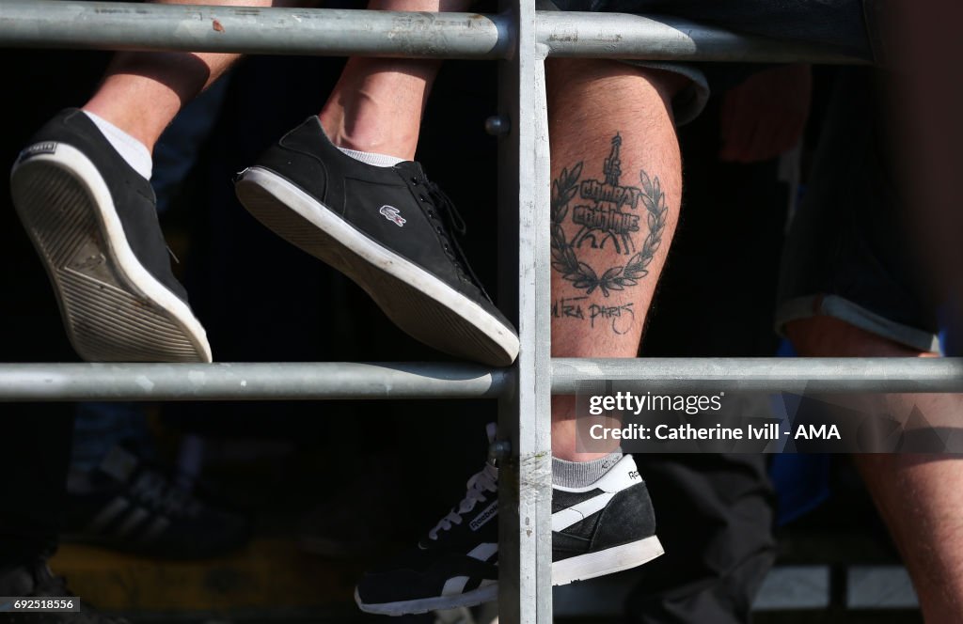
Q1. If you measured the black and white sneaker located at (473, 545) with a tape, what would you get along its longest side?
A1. 0.28 meters

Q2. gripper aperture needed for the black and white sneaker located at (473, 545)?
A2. 0.12 meters

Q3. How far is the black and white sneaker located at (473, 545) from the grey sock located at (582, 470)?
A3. 0.13 meters

